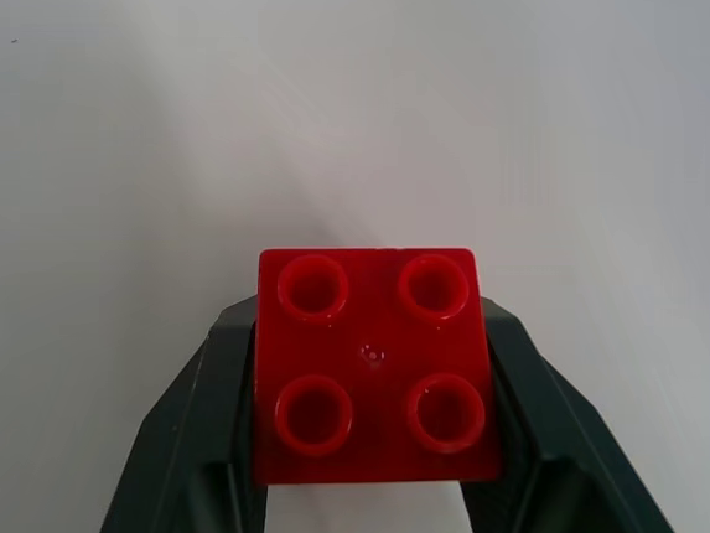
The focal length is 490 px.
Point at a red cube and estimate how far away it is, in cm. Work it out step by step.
Pixel: (374, 392)
Endpoints: (255, 366), (490, 366)
Span in pixels = 490 - 255 = 235 px
Actual span: about 3.2 cm
Distance from the camera = focal length * actual span / span in pixels = 490 * 3.2 / 235 = 6.7 cm
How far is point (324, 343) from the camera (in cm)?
6.8
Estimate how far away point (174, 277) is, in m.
0.10
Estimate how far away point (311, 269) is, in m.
0.07
